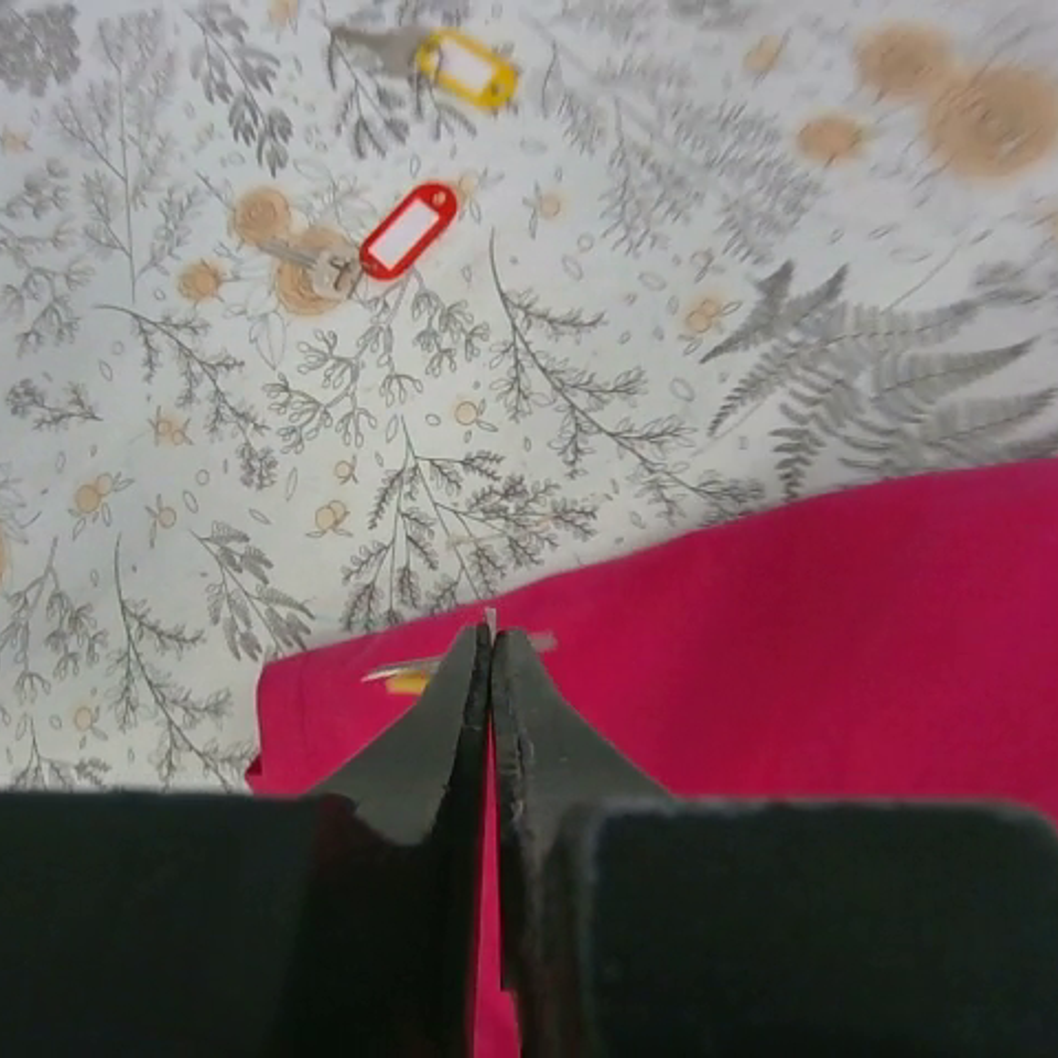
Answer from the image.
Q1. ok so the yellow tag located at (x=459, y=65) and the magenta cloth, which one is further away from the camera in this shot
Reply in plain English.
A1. Between the magenta cloth and the yellow tag located at (x=459, y=65), the one that lies farther from the camera is the yellow tag.

